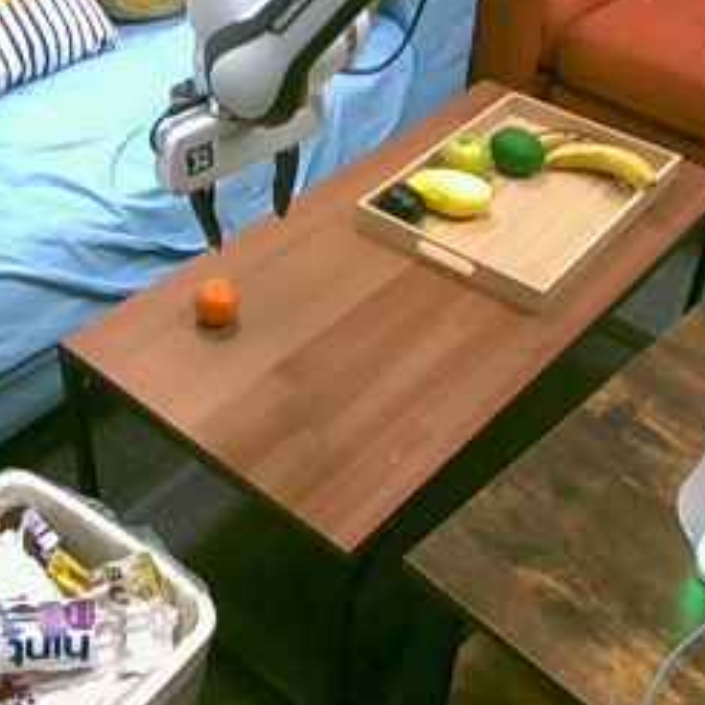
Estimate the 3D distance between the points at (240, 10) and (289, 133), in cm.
18.8
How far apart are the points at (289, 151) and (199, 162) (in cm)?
12.2
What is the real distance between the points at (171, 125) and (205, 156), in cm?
5.2
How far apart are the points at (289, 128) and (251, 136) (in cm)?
4.9
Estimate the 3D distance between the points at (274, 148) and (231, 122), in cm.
7.6
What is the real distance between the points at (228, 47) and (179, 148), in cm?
18.1
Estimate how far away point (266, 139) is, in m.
1.197
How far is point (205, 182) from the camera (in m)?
1.174
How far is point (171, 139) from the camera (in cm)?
112.4
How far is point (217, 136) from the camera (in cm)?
115.6
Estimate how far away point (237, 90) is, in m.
0.983
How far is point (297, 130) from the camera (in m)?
1.219
